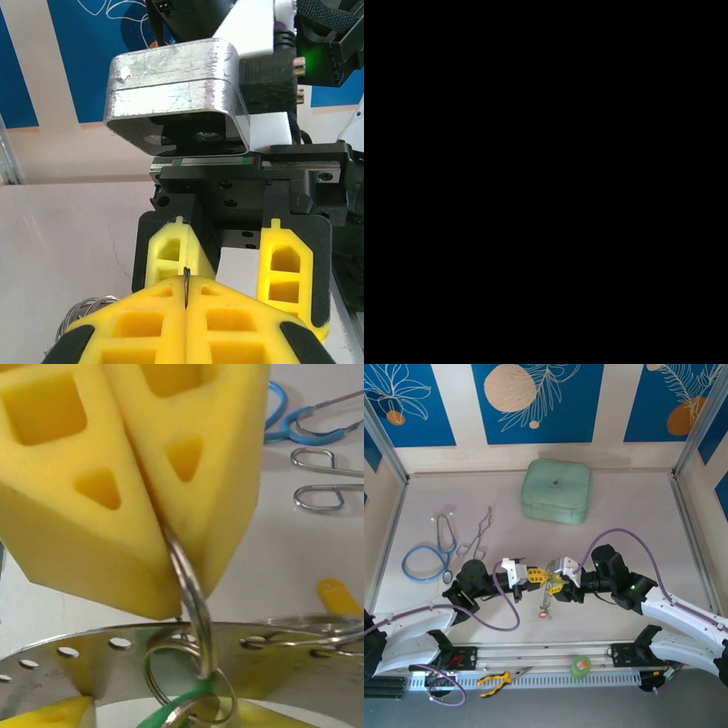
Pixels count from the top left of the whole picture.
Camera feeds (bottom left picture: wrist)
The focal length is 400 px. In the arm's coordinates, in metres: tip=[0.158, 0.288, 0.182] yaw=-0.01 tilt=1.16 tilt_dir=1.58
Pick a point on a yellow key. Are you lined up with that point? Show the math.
Yellow key: pixel (341, 596)
Spot straight below the gripper: (154, 716)
Offset right in the image ≈ 0.141 m
Offset up in the image ≈ 0.152 m
Image right, in the arm's axes = (cos(yaw), sin(yaw)) = (cos(-0.01), sin(-0.01)) = (1.000, -0.010)
Image up, in the arm's axes = (-sin(yaw), cos(yaw)) = (0.010, 1.000)
Move = offset right × image right + offset up × image up = 0.141 × (1.000, -0.010) + 0.152 × (0.010, 1.000) = (0.143, 0.151) m
New position = tip + move = (0.158, 0.288) + (0.143, 0.151) = (0.301, 0.439) m
Length of the move = √(0.143² + 0.151²) = 0.208 m
Lined up (within 0.02 m)? 0.208 ≥ 0.02, so no
